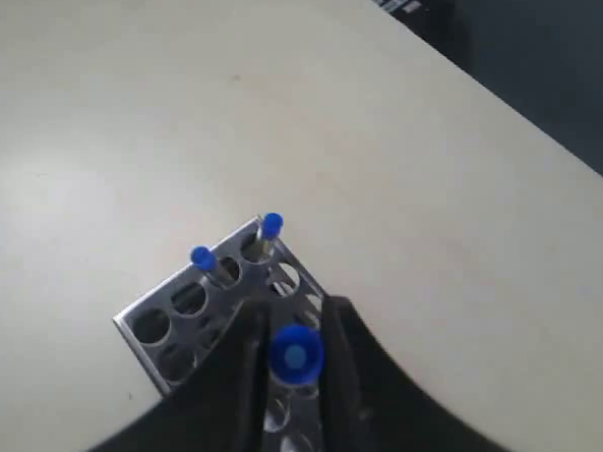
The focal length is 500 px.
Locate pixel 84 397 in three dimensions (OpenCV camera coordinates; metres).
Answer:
(-0.150, 0.119, 0.358)

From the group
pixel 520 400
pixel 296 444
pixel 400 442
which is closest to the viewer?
pixel 400 442

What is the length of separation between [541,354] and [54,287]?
0.374m

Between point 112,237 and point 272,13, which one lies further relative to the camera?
point 272,13

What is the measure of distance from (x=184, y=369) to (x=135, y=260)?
14.1 centimetres

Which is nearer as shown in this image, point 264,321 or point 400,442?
point 400,442

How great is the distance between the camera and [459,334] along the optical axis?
1.287ft

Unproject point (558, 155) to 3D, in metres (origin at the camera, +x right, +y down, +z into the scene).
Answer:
(0.241, -0.066, 0.472)

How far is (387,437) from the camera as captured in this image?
0.067 m

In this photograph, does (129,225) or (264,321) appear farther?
(129,225)

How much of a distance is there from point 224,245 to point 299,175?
5.88 inches

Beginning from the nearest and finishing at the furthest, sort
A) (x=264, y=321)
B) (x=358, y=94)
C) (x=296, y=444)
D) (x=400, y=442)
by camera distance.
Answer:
(x=400, y=442)
(x=264, y=321)
(x=296, y=444)
(x=358, y=94)

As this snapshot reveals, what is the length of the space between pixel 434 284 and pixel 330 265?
8.5 cm

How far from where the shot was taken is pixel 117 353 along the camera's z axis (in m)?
0.371

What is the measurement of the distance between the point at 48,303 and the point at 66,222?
0.225 ft

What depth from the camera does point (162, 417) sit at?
7.1 cm

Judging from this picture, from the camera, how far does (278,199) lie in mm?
436

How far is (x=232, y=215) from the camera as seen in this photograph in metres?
0.426

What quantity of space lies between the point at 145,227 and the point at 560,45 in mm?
617

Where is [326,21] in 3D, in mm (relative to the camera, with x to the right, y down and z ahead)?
(28, -222, 536)

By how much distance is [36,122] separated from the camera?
457 millimetres

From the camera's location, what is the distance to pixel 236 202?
43.2 cm

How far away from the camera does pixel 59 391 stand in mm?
358
